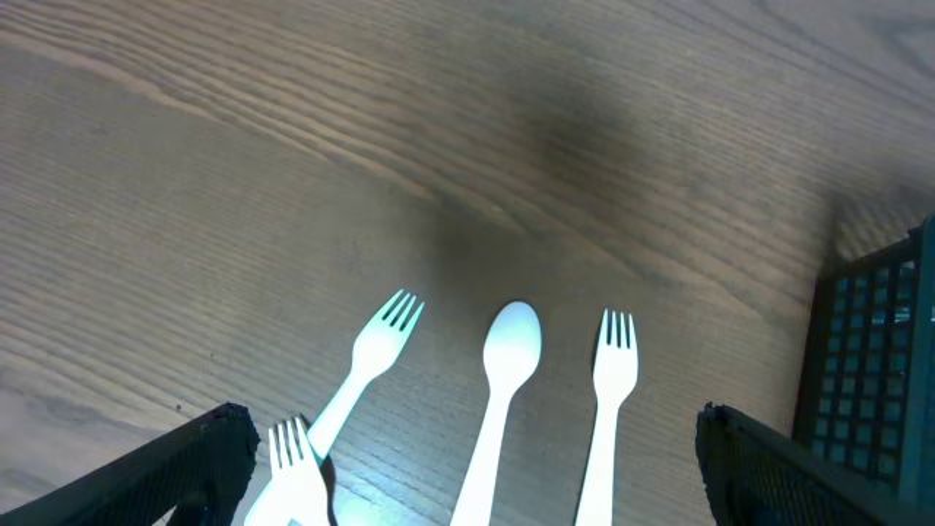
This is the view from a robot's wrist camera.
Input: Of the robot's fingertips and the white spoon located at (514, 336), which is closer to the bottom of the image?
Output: the robot's fingertips
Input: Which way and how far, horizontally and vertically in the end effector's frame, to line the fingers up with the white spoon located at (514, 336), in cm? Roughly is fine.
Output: right: 3 cm, down: 9 cm
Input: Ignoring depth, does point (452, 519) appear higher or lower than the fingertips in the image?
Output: lower
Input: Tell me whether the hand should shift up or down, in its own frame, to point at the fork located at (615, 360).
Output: down
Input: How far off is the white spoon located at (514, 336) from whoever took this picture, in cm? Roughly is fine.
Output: 28 cm
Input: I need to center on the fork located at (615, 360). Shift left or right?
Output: right
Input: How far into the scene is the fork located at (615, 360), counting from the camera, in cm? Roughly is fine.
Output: 28 cm
